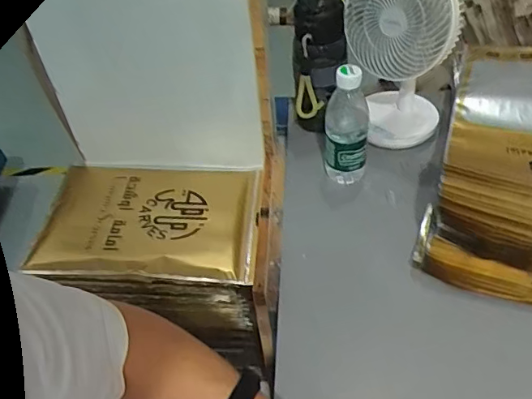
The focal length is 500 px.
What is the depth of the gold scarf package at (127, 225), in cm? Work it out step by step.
Endpoints: (49, 217), (256, 228)
Actual size: about 33.5 cm
Size in pixels = sqrt((256 - 49)^2 + (228 - 217)^2) = 207 px
Distance = focal length * actual size / size in pixels = 500 * 33.5 / 207 = 80.9 cm
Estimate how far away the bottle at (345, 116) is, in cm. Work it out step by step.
Endpoints: (348, 63), (345, 184)
Actual size: about 17.0 cm
Size in pixels = sqrt((348 - 345)^2 + (184 - 63)^2) = 121 px
Distance = focal length * actual size / size in pixels = 500 * 17.0 / 121 = 70.2 cm
